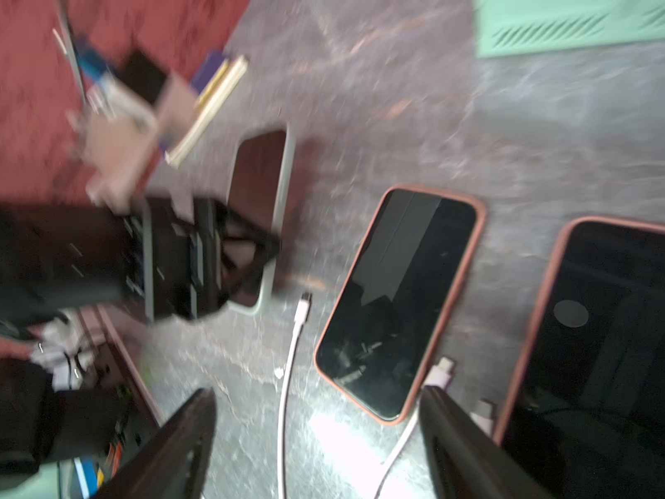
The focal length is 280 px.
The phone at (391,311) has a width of 3in.
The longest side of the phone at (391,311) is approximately 6in.
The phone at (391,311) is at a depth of 8in.
